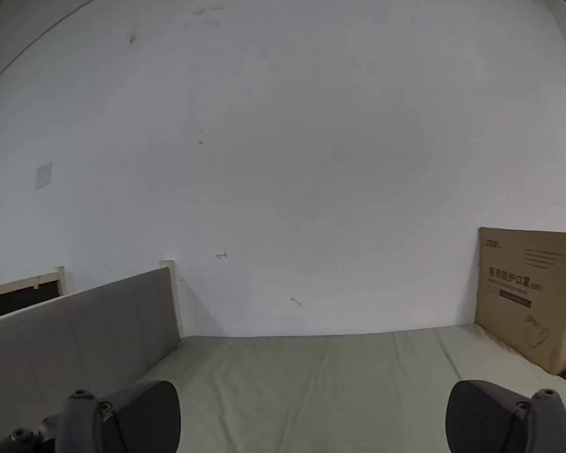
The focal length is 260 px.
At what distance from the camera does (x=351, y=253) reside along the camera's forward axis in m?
1.11

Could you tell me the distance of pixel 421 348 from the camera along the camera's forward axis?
85.9 centimetres

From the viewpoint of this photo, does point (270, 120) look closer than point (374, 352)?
No

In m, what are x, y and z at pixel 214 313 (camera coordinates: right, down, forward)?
(-0.336, 0.406, 1.180)

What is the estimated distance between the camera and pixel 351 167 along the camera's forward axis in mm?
1120

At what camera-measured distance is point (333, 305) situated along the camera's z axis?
1.12 m

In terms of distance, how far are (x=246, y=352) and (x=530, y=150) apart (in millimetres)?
1803

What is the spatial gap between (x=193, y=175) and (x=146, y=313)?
2.133ft

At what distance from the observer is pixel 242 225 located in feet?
3.84

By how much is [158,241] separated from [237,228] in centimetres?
42.2

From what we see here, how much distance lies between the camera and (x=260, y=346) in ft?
3.40

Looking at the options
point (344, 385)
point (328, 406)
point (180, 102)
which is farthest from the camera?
point (180, 102)

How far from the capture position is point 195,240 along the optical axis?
3.917ft

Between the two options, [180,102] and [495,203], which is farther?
[180,102]

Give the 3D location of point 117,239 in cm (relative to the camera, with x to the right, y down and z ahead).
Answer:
(-89.1, 4.0, 124.3)

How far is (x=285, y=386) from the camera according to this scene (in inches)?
28.01

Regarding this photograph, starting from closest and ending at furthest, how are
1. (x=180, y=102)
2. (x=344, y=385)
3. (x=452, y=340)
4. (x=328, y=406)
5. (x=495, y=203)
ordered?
(x=328, y=406) < (x=344, y=385) < (x=452, y=340) < (x=495, y=203) < (x=180, y=102)

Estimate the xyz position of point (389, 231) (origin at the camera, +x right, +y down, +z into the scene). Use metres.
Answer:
(0.470, 0.013, 1.099)

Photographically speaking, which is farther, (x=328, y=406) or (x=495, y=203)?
(x=495, y=203)

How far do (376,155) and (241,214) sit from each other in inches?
26.05

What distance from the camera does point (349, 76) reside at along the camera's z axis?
3.678 feet

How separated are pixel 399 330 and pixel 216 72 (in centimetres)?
156.7

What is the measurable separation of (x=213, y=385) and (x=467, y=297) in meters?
1.21
